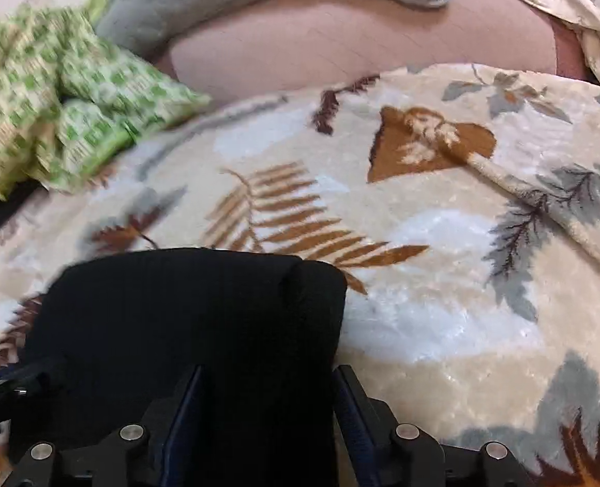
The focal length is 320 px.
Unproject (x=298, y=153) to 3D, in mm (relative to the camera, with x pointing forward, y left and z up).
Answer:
(294, 0, 85)

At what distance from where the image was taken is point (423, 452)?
0.063 m

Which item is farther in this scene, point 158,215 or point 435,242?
point 158,215

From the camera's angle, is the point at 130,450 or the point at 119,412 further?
the point at 119,412

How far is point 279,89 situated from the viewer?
465mm

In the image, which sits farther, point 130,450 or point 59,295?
point 59,295

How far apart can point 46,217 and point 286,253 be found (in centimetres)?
44.2

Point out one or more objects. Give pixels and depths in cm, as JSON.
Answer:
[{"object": "pants", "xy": [180, 337], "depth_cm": 13.3}]

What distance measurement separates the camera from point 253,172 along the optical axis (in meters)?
0.292

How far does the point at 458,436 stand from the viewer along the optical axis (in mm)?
110

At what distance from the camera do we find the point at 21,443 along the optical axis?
104 mm

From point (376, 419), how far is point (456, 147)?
229 mm

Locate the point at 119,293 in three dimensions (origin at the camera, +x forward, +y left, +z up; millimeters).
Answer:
(159, 102, -26)

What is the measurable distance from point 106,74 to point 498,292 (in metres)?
0.575

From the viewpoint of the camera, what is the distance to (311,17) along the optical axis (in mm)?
388

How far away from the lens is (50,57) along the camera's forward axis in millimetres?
355

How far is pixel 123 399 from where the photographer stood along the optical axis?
0.397 ft

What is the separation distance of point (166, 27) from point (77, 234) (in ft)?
1.195
